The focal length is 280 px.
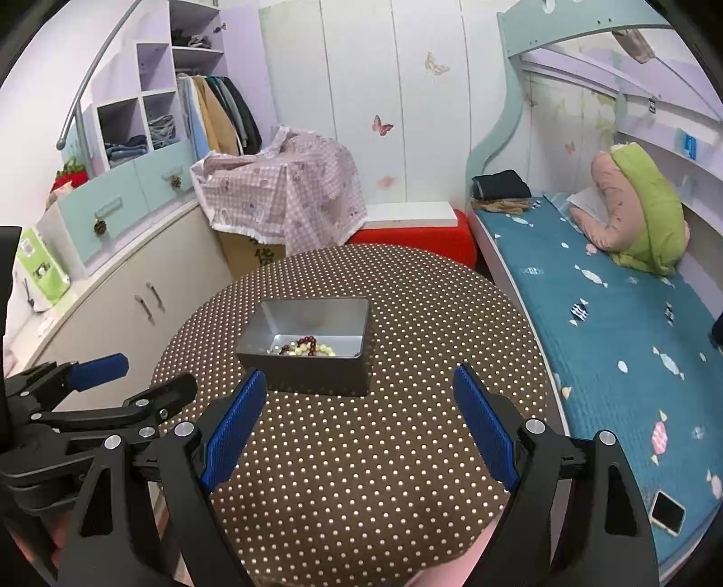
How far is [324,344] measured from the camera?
1.154ft

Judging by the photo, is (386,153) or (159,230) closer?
(159,230)

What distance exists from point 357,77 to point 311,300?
1.530m

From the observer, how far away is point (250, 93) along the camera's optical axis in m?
1.218

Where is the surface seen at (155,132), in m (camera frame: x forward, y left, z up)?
(0.821, 0.884, 0.742)

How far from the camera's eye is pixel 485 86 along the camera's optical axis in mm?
1108

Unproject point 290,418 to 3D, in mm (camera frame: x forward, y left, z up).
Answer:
(283, 72, -130)

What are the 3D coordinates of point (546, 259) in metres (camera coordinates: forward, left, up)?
(0.934, -0.769, 0.166)

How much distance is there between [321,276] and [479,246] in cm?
115.4

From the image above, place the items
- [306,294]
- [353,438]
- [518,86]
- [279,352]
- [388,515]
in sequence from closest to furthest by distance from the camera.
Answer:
[388,515] < [353,438] < [279,352] < [306,294] < [518,86]

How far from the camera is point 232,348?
0.381 metres

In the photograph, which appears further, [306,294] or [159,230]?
[159,230]

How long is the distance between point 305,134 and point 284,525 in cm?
163.7

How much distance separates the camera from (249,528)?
182mm

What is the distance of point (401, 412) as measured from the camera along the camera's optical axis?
0.273 m

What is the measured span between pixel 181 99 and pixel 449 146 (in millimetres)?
1468

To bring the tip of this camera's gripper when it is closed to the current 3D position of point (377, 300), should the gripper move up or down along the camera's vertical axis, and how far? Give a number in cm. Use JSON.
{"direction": "up", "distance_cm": 3.8}

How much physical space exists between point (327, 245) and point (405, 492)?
42.85 inches

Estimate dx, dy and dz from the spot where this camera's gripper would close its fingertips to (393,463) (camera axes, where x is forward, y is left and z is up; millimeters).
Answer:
(101, -34, -117)

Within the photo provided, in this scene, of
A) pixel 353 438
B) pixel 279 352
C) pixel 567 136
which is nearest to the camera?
pixel 353 438

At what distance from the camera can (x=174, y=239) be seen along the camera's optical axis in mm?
902

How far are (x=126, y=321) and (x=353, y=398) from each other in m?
0.837

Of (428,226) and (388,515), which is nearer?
(388,515)

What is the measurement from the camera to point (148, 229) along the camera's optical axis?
2.744 feet

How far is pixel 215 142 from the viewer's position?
1.050 meters

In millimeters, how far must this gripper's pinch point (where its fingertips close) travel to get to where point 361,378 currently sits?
151

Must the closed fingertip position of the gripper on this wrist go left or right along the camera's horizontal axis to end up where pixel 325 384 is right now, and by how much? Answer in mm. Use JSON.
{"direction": "left", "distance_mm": 35}
